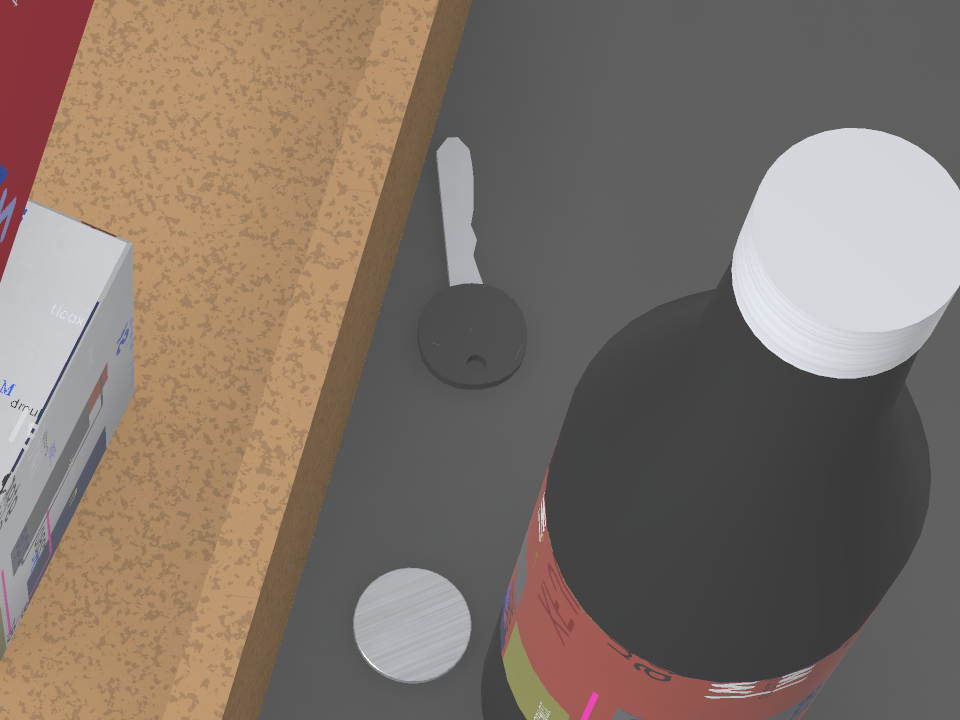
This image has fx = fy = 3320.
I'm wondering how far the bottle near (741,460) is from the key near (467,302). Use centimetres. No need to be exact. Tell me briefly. 20 cm or so.
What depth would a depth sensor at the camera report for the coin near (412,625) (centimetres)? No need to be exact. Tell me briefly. About 66 cm from the camera.
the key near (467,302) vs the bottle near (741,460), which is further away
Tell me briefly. Probably the key.
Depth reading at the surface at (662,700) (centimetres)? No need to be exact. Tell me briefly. Roughly 56 cm.
